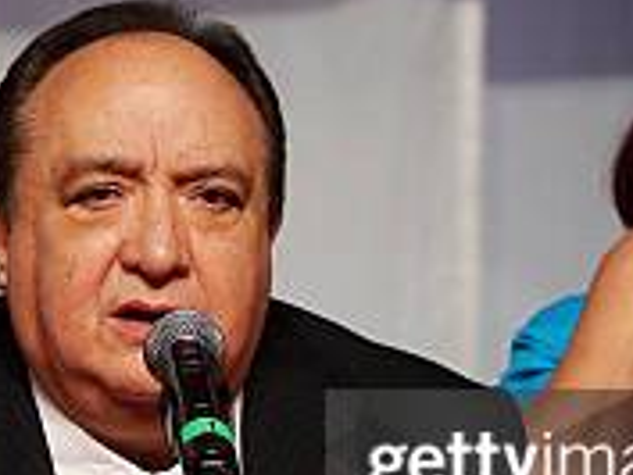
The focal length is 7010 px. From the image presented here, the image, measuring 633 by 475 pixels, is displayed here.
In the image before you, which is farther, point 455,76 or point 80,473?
point 455,76

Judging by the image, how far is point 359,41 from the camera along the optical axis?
31.7ft

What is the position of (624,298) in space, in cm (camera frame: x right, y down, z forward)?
(34, 7, 780)

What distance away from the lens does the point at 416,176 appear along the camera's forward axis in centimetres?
964

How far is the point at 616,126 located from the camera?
977 centimetres

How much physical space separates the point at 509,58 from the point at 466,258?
0.35 m

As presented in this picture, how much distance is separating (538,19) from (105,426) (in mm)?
3261

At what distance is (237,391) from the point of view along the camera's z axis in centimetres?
676

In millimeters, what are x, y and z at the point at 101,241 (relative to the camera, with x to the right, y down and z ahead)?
(-201, 3, 6571)

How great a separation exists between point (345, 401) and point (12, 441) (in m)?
0.39

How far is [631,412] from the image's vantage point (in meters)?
7.79

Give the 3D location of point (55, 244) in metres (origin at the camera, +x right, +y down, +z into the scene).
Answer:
(-0.25, 0.01, 6.60)

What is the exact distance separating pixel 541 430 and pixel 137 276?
4.41 feet

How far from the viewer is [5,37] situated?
9.75 m

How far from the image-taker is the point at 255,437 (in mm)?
6691

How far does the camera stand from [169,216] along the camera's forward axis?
6.56 m

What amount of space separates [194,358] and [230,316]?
116 cm

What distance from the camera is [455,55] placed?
9613mm

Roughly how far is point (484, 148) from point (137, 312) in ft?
10.6
